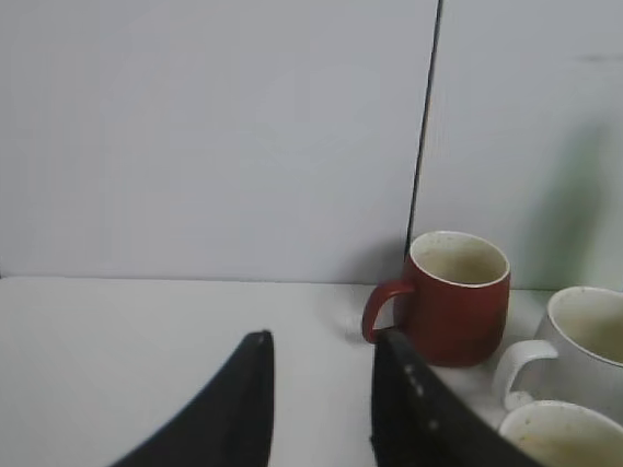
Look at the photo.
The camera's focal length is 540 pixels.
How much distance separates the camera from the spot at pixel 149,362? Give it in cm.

about 43.5 cm

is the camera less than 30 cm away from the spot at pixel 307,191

no

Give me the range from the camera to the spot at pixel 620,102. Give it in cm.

about 44.5 cm

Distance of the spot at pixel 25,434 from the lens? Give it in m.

about 0.374 m

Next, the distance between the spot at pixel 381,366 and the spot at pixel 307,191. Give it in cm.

about 38.4 cm

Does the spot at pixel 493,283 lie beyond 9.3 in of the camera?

yes

